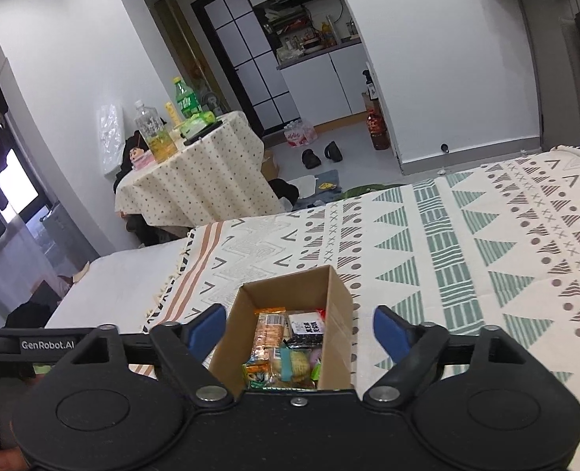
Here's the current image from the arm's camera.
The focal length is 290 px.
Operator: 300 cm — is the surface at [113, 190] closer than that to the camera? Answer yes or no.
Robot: Yes
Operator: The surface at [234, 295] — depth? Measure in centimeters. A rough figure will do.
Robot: About 61 cm
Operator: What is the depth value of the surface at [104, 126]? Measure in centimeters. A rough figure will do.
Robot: About 152 cm
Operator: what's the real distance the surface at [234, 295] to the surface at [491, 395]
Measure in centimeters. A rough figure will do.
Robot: About 59 cm
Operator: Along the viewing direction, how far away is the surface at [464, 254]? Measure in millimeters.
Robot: About 427 mm
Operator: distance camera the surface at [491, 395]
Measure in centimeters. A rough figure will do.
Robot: About 5 cm
